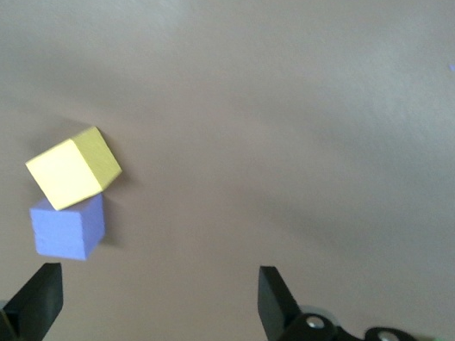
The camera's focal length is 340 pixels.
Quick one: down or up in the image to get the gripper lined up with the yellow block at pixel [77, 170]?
Up
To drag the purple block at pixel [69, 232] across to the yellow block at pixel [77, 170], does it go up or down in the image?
Up
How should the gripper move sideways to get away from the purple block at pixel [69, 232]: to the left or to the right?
Right
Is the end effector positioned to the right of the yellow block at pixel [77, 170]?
Yes
